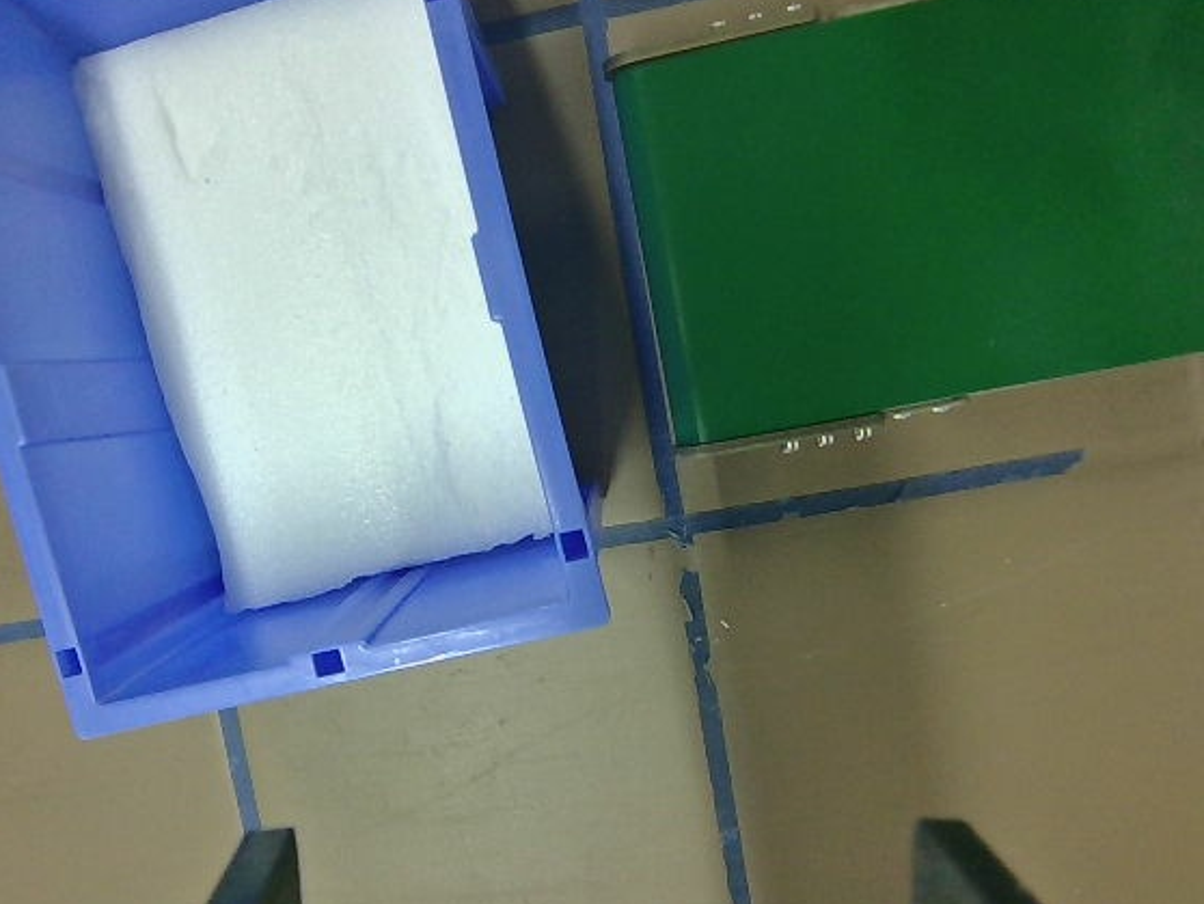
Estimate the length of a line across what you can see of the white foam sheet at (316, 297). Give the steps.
Real size ≈ 25.3 cm
Endpoints: (240, 10), (389, 568)
Size in the image = √((389 − 240)² + (568 − 10)²) = 578 px
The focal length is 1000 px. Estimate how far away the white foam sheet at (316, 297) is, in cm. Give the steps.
Distance = focal length × real size / size in the image = 1000 × 25.3 / 578 = 43.8 cm
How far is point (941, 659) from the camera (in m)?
0.47
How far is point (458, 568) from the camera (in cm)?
43.9
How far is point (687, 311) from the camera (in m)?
0.39
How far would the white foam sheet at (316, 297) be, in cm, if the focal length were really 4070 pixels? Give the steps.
Distance = focal length × real size / size in the image = 4070 × 25.3 / 578 = 178.2 cm
